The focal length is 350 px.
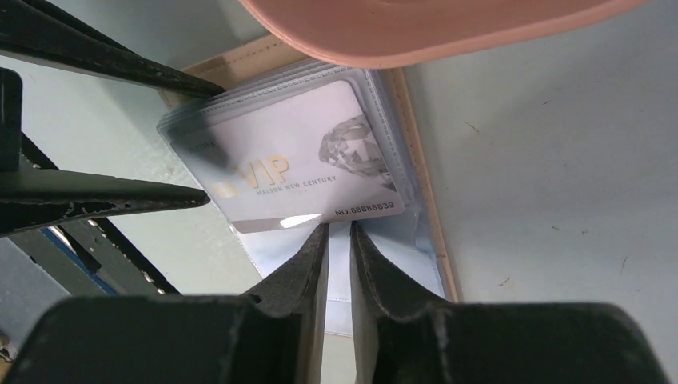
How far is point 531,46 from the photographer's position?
9.9cm

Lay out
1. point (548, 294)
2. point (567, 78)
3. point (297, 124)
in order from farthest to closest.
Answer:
point (548, 294)
point (297, 124)
point (567, 78)

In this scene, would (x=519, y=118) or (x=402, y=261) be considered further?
(x=402, y=261)

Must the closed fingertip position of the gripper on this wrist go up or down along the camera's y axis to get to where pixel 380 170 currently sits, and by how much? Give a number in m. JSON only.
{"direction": "up", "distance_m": 0.025}

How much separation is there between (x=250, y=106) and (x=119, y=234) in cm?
17.5

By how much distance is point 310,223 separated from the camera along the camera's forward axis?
0.148 meters

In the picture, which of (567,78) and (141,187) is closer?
(567,78)

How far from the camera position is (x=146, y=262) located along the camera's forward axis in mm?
243

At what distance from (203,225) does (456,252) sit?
0.137 meters

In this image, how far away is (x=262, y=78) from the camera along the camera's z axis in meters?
0.121

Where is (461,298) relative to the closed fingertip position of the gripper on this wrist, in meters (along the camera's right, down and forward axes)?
(0.057, 0.032, 0.009)

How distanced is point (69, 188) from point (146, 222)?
11.3cm

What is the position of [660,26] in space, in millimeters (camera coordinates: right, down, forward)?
(81, -42, 88)

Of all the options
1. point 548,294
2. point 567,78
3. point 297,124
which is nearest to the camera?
point 567,78

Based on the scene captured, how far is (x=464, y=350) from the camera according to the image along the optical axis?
3.0cm

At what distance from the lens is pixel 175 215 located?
20.1cm

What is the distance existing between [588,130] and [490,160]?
29 millimetres

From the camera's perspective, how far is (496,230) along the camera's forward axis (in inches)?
5.27

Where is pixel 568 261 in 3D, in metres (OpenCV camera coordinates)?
(0.086, 0.026, 0.130)

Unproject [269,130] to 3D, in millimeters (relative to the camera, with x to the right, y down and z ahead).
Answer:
(-27, -23, 127)

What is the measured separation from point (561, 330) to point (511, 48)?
0.093m

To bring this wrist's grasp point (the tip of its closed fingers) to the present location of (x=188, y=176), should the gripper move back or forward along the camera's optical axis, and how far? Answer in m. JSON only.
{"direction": "forward", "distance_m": 0.030}

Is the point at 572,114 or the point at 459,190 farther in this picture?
the point at 459,190

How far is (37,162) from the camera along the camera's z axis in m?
0.222

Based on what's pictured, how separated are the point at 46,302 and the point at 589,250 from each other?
1.496 feet

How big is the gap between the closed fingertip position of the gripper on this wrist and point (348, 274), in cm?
2.8

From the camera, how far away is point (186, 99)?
14.4cm
